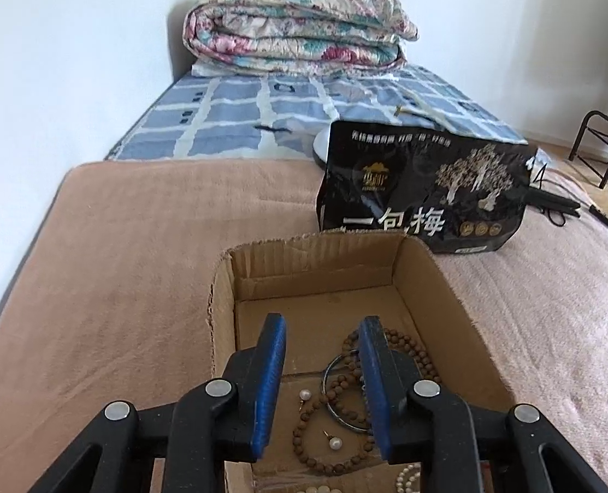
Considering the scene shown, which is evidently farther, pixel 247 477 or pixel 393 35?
pixel 393 35

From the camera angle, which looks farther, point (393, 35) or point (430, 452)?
point (393, 35)

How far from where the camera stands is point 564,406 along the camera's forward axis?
0.21 meters

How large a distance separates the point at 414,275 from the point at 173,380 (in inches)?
8.65

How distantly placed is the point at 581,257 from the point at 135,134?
2.738ft

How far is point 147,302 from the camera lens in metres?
0.29

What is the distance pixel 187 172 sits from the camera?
45.3 cm

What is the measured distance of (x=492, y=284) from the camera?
13.02 inches

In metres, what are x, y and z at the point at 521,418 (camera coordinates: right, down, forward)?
(0.050, 0.041, 0.059)

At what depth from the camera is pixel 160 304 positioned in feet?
0.94

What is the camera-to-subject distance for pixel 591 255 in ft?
1.24

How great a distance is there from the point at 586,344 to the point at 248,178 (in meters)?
0.48

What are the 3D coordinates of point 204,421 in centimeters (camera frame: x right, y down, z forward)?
(-2.3, 3.9, 6.6)

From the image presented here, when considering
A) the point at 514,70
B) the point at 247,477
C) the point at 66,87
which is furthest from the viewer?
the point at 514,70

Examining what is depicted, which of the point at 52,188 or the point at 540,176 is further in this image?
the point at 540,176

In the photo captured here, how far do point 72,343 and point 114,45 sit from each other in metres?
0.57

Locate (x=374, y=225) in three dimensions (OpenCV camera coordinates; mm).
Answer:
(70, -21, 330)

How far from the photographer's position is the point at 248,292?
0.29 metres

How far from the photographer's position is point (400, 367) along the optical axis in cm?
8.7

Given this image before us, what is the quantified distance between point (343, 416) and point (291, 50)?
1.01m

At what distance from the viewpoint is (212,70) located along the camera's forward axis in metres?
0.92

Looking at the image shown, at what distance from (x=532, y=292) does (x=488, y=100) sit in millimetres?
1673

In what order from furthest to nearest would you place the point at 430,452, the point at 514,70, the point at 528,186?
1. the point at 514,70
2. the point at 528,186
3. the point at 430,452
